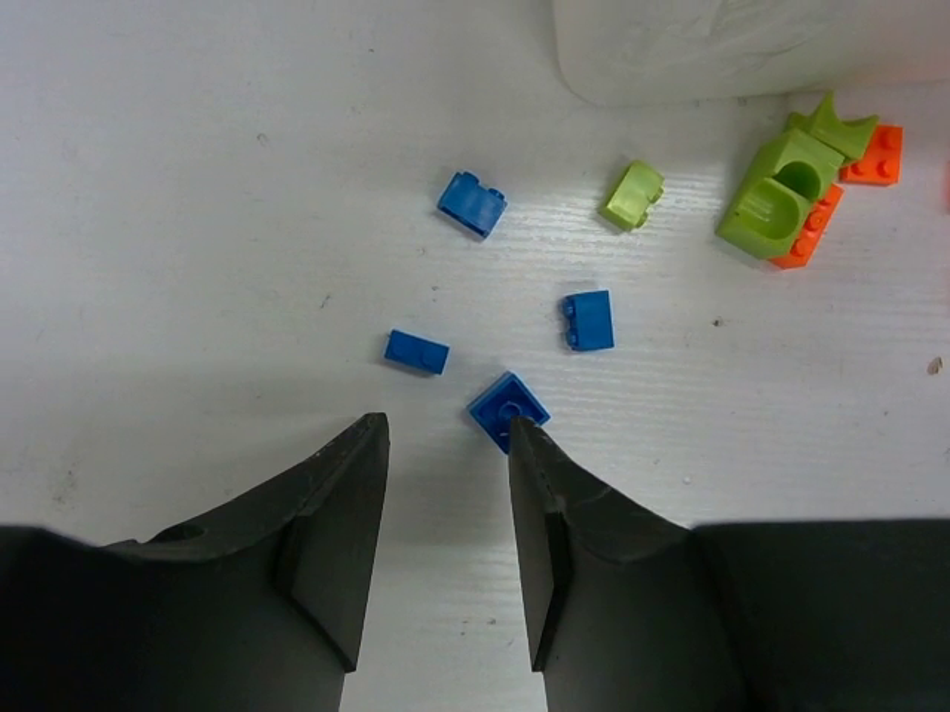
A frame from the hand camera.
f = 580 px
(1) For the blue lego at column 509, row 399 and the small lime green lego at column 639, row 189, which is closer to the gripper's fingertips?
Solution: The blue lego
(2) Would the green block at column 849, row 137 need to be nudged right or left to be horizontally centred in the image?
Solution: Left
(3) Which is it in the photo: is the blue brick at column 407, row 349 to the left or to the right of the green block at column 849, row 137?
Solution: Left
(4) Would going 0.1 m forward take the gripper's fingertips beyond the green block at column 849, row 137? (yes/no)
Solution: Yes
